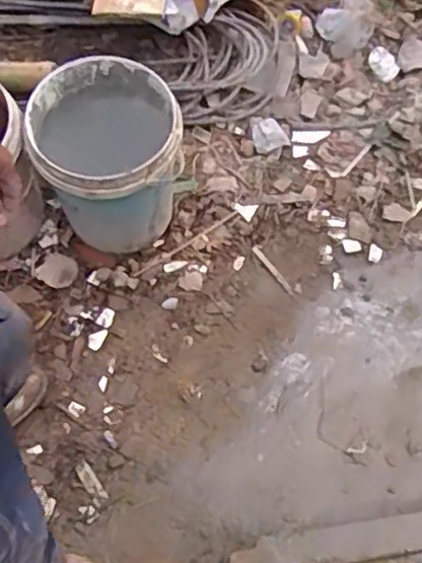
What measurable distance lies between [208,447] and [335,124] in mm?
896

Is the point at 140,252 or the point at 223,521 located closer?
the point at 223,521

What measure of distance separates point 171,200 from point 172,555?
81.3 centimetres

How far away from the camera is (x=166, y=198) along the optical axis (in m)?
1.607

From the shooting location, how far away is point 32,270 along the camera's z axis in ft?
5.267

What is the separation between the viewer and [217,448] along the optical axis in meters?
1.385

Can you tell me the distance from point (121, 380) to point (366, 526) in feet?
1.982

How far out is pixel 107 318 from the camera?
1546 millimetres

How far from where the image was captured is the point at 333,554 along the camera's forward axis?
3.849ft

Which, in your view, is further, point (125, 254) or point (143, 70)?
point (125, 254)

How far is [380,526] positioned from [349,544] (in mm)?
76

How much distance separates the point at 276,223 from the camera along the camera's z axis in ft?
5.355

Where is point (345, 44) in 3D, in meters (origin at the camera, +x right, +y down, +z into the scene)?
(0.367, -0.645, 1.840)

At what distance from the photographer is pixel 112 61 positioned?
1.411 metres

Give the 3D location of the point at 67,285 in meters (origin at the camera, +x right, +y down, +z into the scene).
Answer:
(-0.339, 0.011, 1.586)

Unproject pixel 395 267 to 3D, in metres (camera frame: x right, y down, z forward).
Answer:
(0.438, -0.033, 1.575)

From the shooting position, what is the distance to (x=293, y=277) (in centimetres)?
156.9

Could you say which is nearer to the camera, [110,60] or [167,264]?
[110,60]

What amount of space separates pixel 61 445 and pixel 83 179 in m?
0.568

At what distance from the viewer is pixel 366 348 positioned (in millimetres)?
1488

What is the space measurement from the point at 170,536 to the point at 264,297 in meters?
0.564
